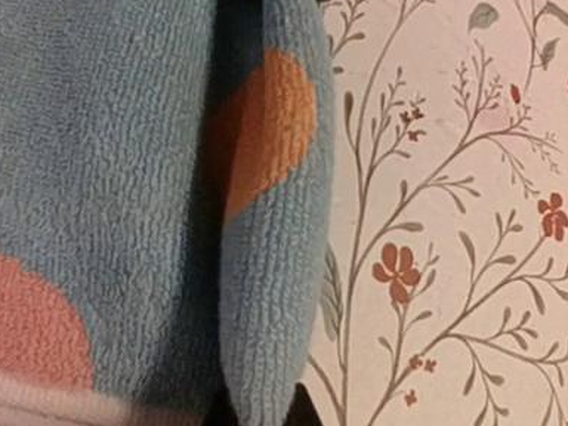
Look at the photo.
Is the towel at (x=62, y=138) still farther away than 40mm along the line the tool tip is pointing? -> No.
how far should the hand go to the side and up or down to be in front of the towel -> 40mm left and 47mm up, then it's aligned.
